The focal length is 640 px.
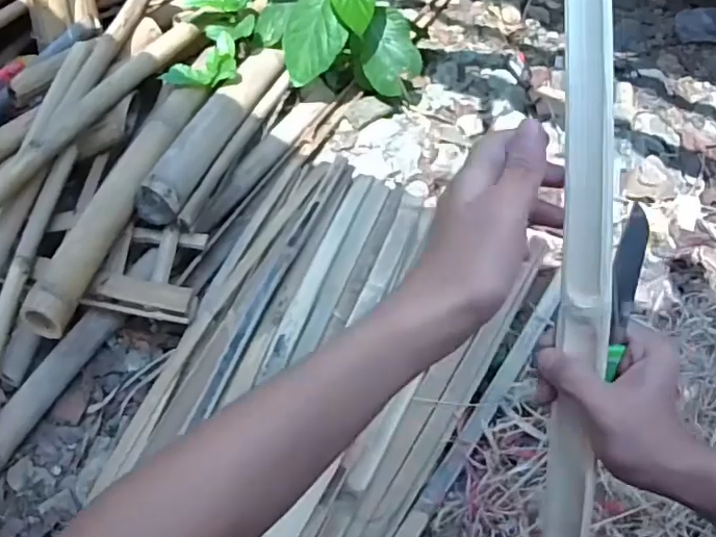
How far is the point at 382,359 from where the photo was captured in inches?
11.79

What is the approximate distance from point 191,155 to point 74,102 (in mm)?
278

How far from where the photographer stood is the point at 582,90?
1.131 feet

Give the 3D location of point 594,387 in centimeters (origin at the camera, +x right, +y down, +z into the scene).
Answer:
(13.1, 7.1, 34.4)

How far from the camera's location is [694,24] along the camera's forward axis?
4.511 ft

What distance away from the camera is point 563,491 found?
1.255 feet

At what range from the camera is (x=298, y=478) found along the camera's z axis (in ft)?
1.00

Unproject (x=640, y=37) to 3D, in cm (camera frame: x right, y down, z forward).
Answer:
(71.0, -57.7, 143.3)

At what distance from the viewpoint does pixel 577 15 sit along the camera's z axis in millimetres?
343

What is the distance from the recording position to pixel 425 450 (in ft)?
2.61

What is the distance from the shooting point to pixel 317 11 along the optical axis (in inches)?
44.23

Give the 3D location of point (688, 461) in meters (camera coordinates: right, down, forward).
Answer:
(0.187, 0.122, 0.331)

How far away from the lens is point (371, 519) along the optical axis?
29.51 inches
